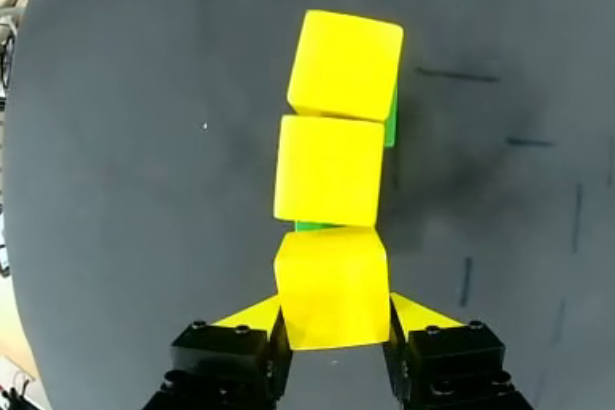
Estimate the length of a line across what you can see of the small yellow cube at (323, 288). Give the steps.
Physical size ≈ 2.9 cm
Opposite edges: (278, 292), (386, 284)
Size in pixels = sqrt((386 - 278)^2 + (292 - 284)^2) = 108 px
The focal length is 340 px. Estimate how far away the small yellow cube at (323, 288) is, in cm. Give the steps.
Depth = focal length * physical size / size in pixels = 340 * 2.9 / 108 = 9.1 cm
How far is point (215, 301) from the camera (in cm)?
18.5
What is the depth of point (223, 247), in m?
0.184
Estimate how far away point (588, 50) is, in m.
0.185
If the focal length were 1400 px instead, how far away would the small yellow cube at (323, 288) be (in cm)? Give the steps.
Depth = focal length * physical size / size in pixels = 1400 * 2.9 / 108 = 37.6 cm
